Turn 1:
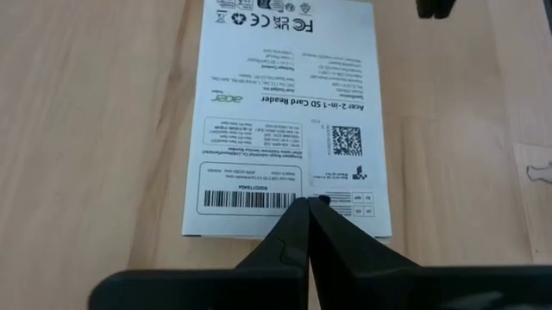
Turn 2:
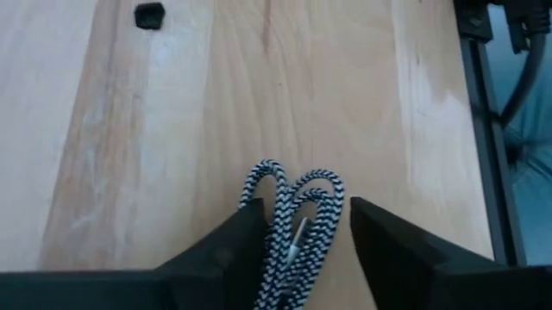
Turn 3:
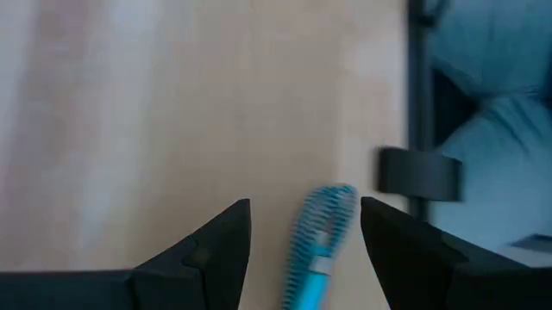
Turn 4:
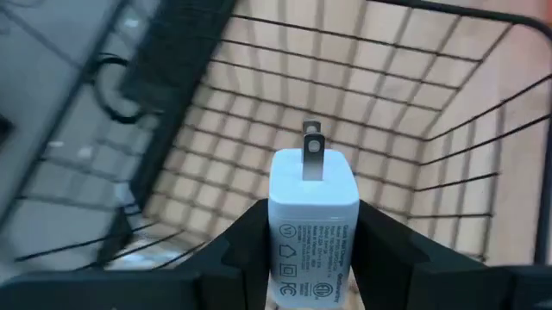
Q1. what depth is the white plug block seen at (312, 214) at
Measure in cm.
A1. 7.9 centimeters

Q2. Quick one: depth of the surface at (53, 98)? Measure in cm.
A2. 35.1 centimeters

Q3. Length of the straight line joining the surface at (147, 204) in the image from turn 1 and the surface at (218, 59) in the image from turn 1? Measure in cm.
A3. 7.3 centimeters

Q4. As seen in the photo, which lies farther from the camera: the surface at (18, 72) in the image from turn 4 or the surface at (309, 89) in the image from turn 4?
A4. the surface at (18, 72) in the image from turn 4

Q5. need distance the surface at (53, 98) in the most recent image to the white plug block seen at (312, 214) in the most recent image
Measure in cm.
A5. 41.2 centimeters

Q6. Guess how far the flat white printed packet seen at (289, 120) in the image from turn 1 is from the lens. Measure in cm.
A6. 13.1 centimeters

